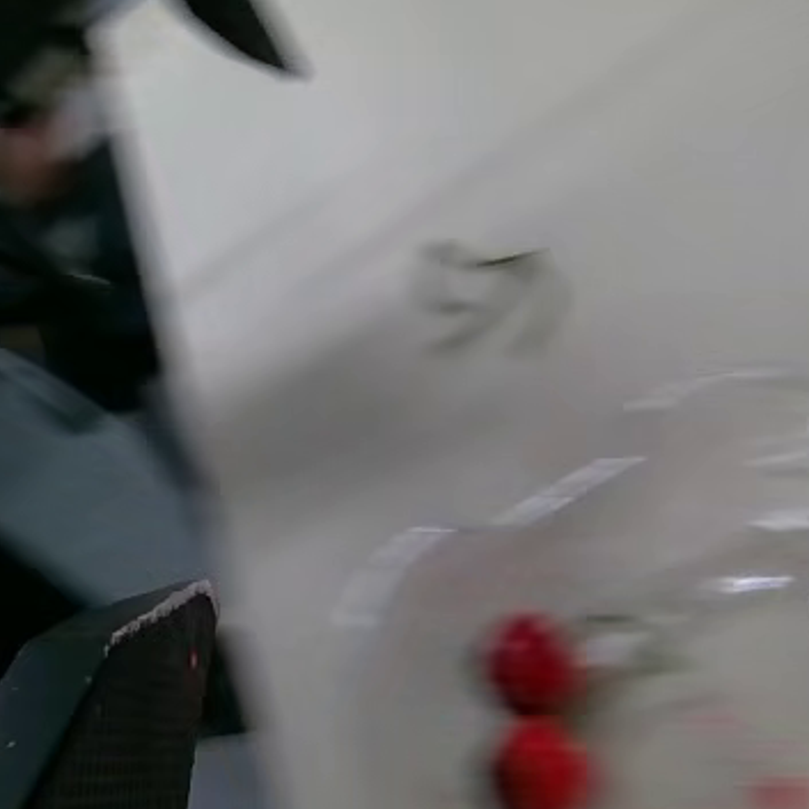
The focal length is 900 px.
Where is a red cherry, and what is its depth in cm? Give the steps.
Position in the image: (544, 771)
Endpoints: (493, 773), (592, 773)
Size in pixels = 592 - 493 = 99 px
Physical size ~ 3.0 cm
Depth = focal length * physical size / size in pixels = 900 * 3.0 / 99 = 27.3 cm
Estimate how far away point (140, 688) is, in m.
0.08
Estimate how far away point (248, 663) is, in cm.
35.4
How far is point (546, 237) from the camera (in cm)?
36.0
